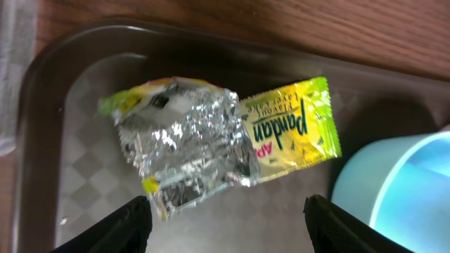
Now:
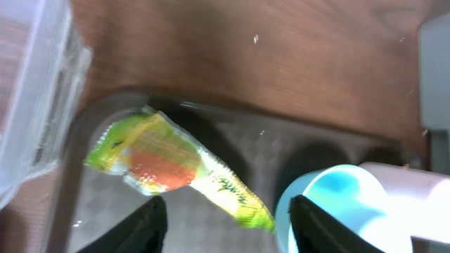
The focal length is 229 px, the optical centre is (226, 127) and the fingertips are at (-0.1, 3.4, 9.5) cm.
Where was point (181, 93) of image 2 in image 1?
[197, 24]
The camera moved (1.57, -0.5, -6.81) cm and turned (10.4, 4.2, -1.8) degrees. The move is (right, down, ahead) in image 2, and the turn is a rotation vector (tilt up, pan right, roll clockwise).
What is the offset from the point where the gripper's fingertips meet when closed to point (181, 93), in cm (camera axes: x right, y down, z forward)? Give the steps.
In image 1: (197, 24)
Lens distortion: small
Without the rotation = (197, 24) rotated by (-10.4, -4.2, 1.8) degrees = (185, 69)
Parallax in y = 69 - 93 = -24 px
Pixels from centre = 69 - 127 = -58 px
Depth = (focal length · move down - pixels from centre · move ahead) / parallax = (229 · (-0.5) - (-58) · (-6.81)) / (-24) = (-114.5 - 394.98) / (-24) = -509.48 / (-24) = 21.2 cm
Right of the camera = (x - centre x) · depth / focal length = (181 - 226) · 21.2 / 229 = -4.2 cm
Down from the camera = (y - centre y) · depth / focal length = (93 - 127) · 21.2 / 229 = -3.1 cm
Offset = (right, down, depth) - fingertips = (-4.2, -3.1, 21.2) - (-0.1, 3.4, 9.5) = (-4.1, -6.5, 11.7) cm
Between the fingers? no
